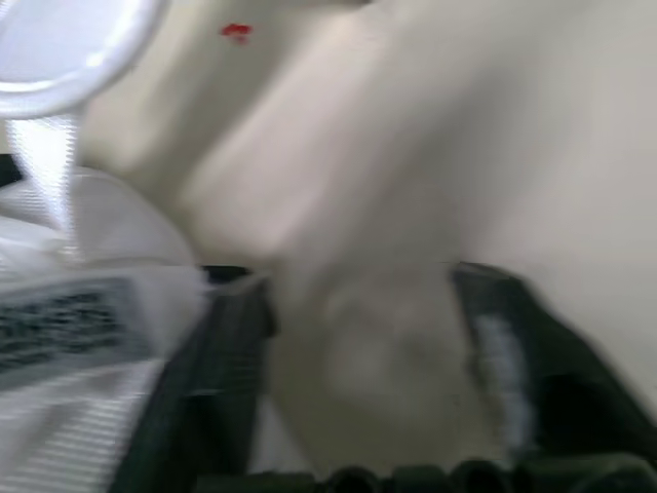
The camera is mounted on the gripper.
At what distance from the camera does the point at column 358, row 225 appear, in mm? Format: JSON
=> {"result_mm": 115}
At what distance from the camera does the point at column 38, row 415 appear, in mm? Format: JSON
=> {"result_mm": 73}
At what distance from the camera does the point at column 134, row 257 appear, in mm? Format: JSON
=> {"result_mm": 90}
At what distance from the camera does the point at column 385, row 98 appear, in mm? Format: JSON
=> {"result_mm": 125}
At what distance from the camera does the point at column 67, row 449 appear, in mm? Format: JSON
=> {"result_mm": 76}
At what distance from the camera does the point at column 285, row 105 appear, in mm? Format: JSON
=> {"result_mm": 134}
